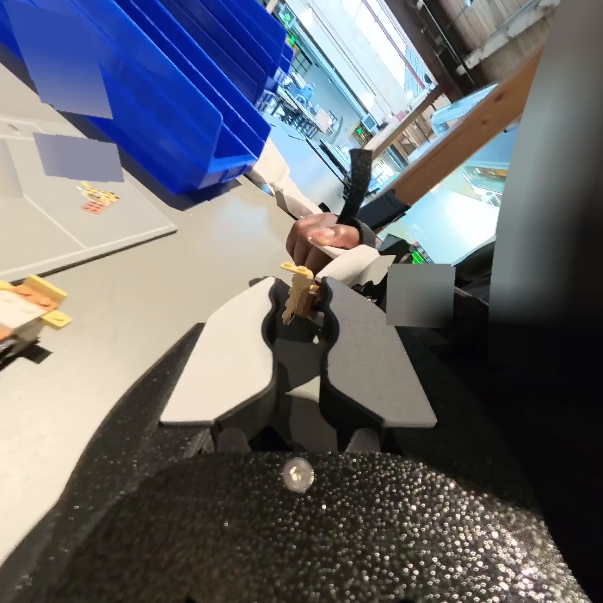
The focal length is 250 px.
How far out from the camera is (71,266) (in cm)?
16.2

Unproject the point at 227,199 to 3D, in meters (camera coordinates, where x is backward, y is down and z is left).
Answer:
(-0.382, -0.153, 0.110)

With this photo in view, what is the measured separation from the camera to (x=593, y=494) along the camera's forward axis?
6.44 inches

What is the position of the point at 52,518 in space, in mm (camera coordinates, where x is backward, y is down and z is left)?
(-101, 86, 98)

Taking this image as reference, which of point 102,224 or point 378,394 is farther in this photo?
point 102,224

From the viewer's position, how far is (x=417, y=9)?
13.363 ft

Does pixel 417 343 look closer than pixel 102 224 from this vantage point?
Yes

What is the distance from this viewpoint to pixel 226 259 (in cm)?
28.9

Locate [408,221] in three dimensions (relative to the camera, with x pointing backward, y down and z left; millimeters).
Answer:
(-4702, -1477, -1976)

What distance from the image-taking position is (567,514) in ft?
0.55

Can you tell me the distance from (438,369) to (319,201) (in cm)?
97.4

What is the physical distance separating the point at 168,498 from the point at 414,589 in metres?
0.04

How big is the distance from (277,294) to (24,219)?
168mm

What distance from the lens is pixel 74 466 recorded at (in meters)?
0.11

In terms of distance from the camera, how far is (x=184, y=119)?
0.24 metres

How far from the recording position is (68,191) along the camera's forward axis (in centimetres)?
19.0

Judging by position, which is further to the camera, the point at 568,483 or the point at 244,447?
the point at 568,483

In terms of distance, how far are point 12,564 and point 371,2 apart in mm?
6889

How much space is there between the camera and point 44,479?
0.11 meters

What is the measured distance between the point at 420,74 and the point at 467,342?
6603mm

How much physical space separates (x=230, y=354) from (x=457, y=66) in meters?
6.38

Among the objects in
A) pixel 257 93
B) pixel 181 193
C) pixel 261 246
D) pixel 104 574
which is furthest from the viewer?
pixel 257 93

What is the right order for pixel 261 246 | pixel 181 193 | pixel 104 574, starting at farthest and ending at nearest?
pixel 261 246 > pixel 181 193 > pixel 104 574
